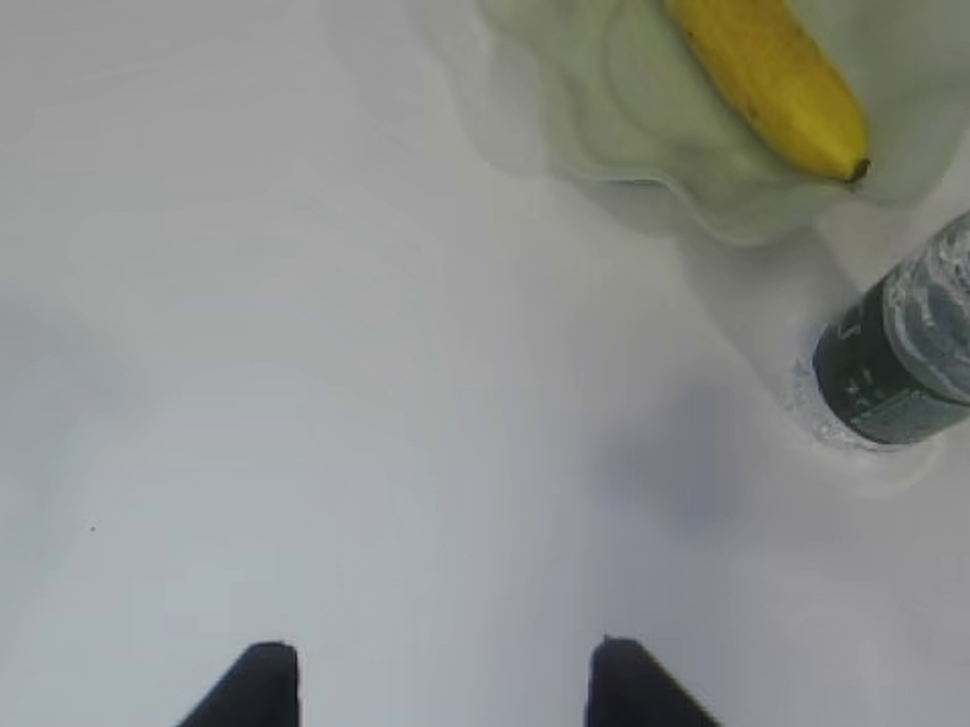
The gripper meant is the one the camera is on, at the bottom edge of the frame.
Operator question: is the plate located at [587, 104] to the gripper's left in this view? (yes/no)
no
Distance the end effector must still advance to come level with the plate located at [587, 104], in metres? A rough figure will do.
0.37 m
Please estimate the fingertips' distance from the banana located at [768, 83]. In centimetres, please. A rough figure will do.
37 cm
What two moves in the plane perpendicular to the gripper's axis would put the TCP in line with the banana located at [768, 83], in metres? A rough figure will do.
0.14 m to the right, 0.07 m up
